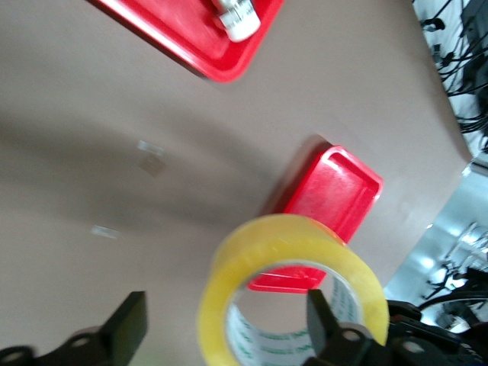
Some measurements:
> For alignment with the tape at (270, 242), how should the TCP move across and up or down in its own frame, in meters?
Shift 0.026 meters to the right and 0.024 meters up.
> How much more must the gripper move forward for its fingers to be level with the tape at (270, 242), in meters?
That'd be 0.027 meters.
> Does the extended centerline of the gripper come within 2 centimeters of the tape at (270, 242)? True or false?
False
